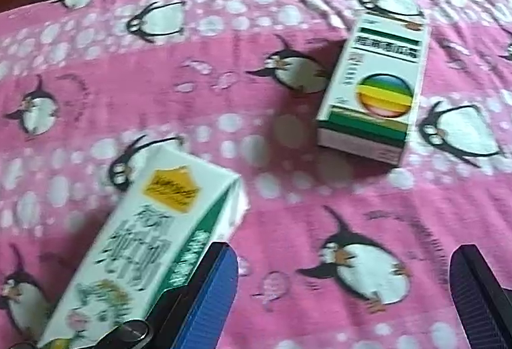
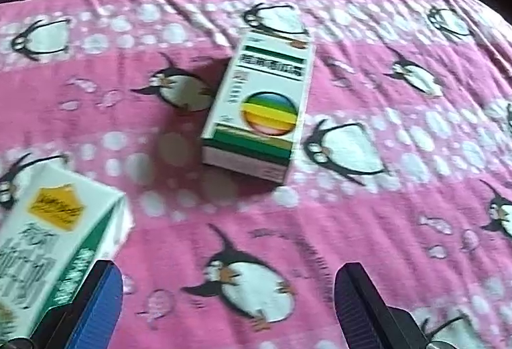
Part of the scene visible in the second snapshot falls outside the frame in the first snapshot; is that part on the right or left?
right

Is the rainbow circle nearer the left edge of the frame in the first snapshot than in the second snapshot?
no

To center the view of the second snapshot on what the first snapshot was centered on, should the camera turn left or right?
left

